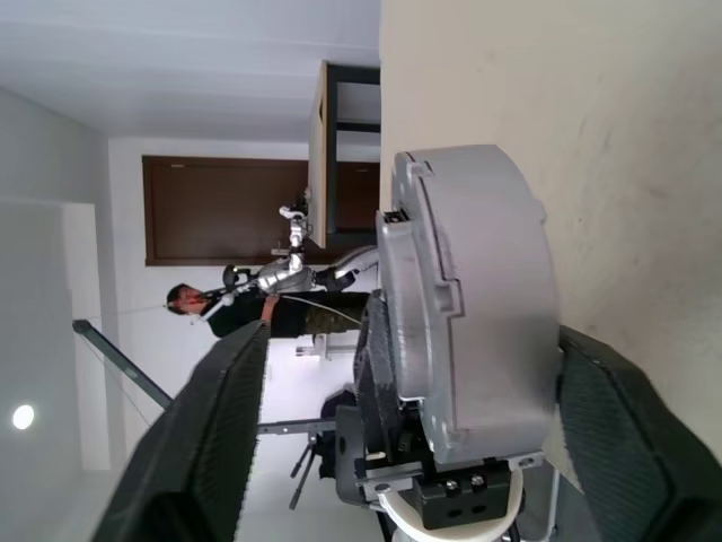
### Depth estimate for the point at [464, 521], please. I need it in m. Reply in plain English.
The camera depth at the point at [464, 521] is 0.155 m.

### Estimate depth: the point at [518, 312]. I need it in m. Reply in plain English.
Seen from the camera, the point at [518, 312] lies at a depth of 0.085 m.

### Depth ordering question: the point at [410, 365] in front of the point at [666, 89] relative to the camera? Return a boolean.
True

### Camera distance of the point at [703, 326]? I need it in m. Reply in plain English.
Looking through the camera, the point at [703, 326] is about 0.150 m away.

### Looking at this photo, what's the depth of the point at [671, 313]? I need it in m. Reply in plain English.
The range from the camera to the point at [671, 313] is 0.162 m.

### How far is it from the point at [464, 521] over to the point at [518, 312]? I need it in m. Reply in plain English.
The straight-line distance between the point at [464, 521] and the point at [518, 312] is 0.107 m.

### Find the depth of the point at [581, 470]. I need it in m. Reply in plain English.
The distance from the camera to the point at [581, 470] is 0.083 m.

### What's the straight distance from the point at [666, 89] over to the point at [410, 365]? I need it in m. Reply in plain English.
The segment joining the point at [666, 89] and the point at [410, 365] has a length of 0.149 m.

